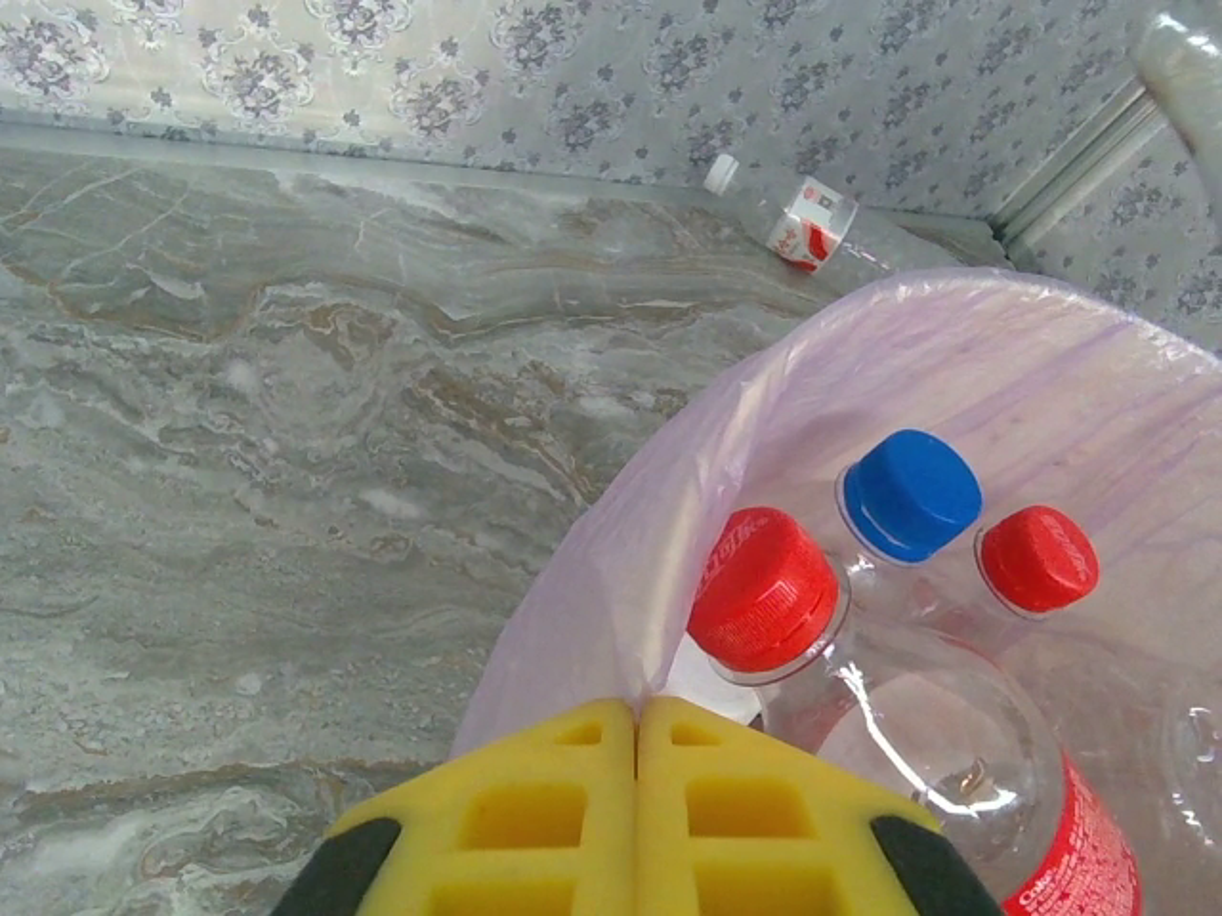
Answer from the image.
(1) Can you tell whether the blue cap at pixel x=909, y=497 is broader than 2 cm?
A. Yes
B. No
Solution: A
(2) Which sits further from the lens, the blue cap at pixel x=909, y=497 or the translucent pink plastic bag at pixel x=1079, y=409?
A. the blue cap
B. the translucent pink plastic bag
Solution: B
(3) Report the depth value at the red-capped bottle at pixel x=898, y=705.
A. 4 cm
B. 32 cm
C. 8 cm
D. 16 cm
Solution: D
